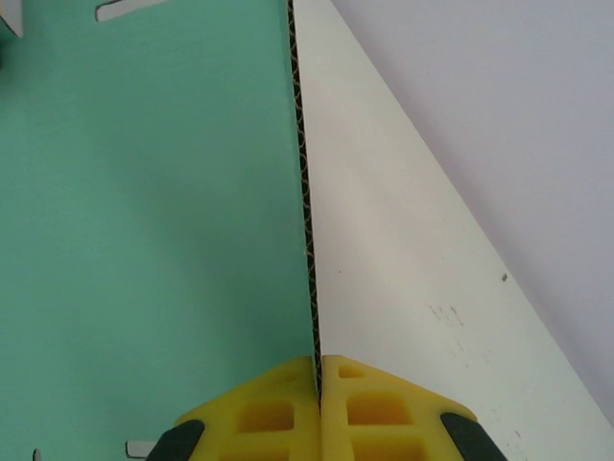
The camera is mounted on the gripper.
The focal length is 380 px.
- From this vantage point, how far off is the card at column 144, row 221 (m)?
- 0.160 meters
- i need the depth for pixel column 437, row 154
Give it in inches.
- 17.6 inches
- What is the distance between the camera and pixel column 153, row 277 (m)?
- 0.158 meters
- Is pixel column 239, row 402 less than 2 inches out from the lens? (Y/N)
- N
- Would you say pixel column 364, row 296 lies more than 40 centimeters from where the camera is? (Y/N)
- N
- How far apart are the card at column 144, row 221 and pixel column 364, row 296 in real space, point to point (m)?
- 0.186 meters
